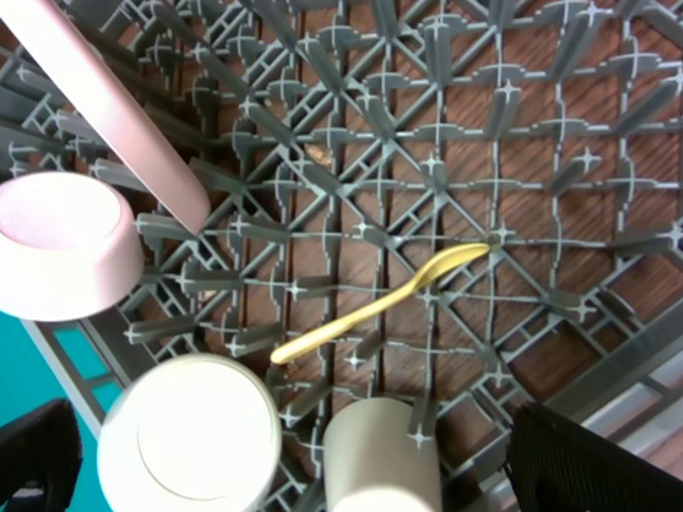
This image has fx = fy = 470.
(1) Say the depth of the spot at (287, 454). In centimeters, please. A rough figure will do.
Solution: 36
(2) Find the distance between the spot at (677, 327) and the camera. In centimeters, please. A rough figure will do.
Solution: 28
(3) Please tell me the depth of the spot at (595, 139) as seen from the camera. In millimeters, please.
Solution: 317
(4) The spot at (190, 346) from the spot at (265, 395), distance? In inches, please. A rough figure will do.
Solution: 4
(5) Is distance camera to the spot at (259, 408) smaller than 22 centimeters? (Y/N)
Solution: N
